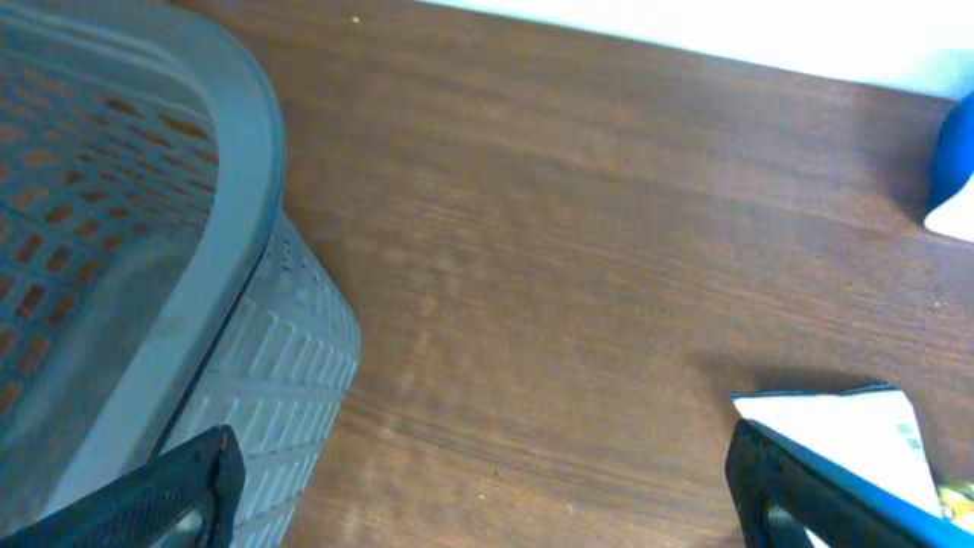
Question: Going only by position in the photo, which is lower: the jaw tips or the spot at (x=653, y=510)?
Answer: the spot at (x=653, y=510)

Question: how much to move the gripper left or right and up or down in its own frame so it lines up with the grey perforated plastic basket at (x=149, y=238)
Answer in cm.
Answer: left: 28.5 cm; down: 8.1 cm

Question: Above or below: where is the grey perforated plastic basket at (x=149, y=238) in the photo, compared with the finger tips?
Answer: above

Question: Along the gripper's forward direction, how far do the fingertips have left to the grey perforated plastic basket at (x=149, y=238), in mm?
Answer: approximately 311 mm

